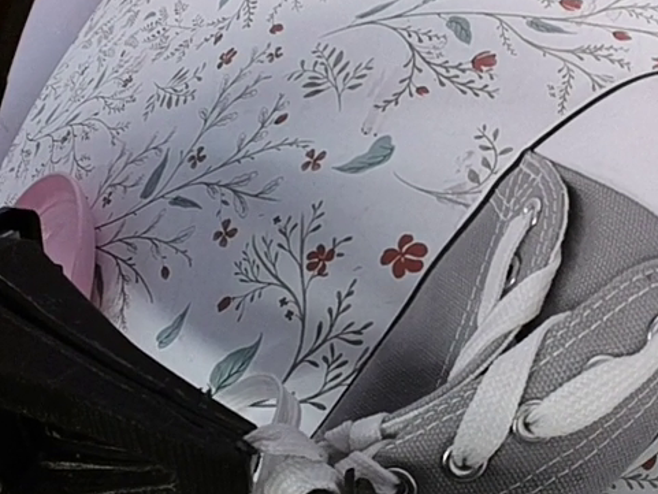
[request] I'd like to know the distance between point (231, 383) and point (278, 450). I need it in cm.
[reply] about 9.8 cm
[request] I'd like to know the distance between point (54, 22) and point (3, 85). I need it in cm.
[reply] about 64.1 cm
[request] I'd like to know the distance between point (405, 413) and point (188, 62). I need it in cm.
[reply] about 30.1 cm
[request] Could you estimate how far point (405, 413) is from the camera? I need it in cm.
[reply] about 9.4 cm
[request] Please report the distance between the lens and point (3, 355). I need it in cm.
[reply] about 7.1 cm
